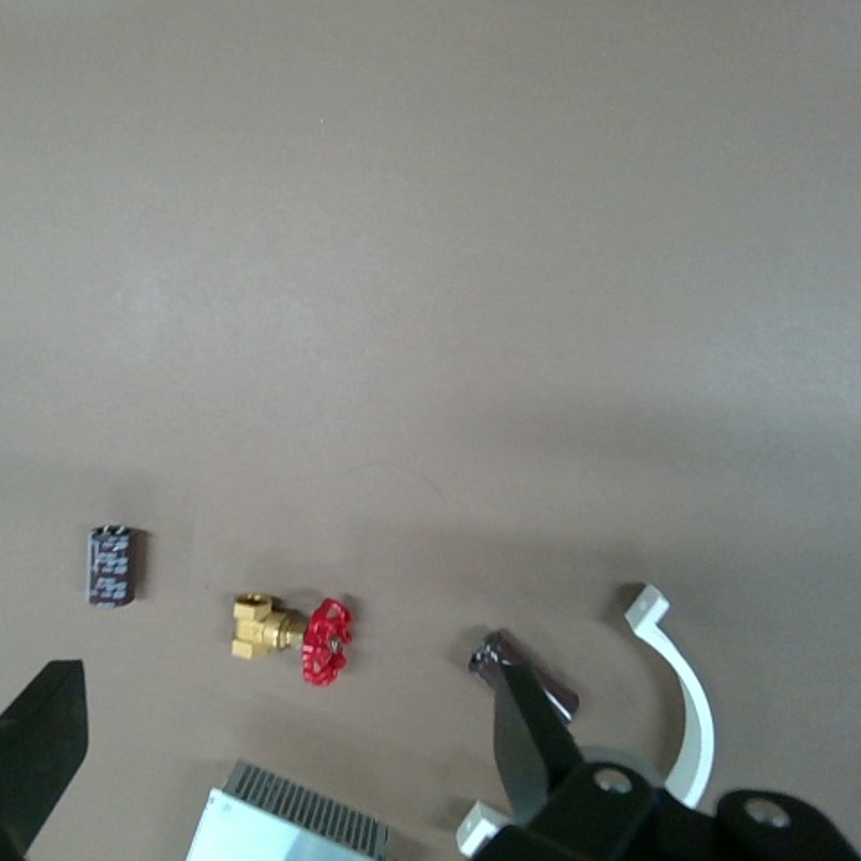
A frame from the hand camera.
the small black block sideways correction: Left by 12.8 centimeters.
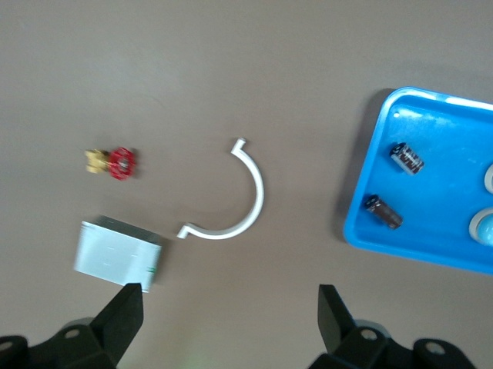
the white box at pixel (118,254) sideways correction: Left by 21.3 centimeters.
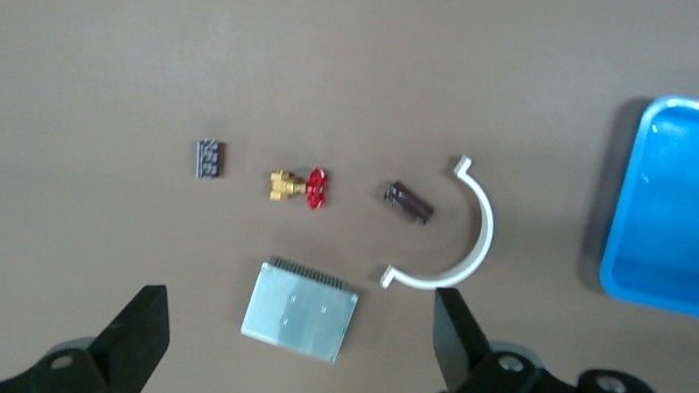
the dark brown capacitor sideways correction: Right by 10.9 centimeters.
